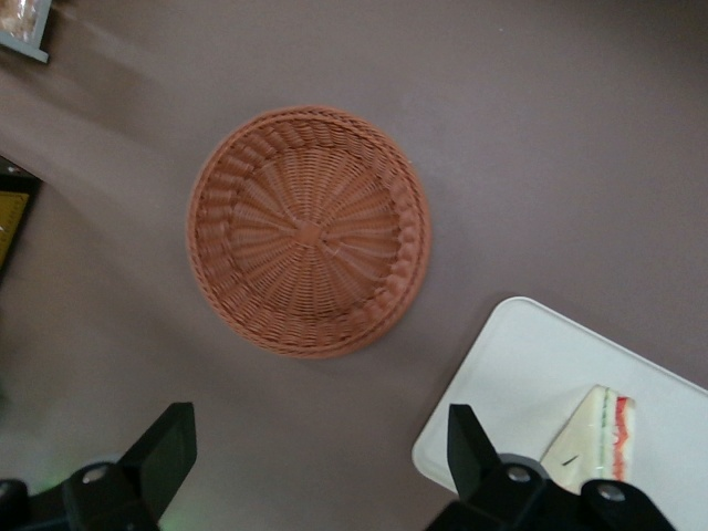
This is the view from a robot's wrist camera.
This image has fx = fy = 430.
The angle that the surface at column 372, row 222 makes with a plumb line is 88°.
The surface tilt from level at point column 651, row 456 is 1°.
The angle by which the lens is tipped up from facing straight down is 10°.
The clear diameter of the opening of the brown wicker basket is 10.8 inches.
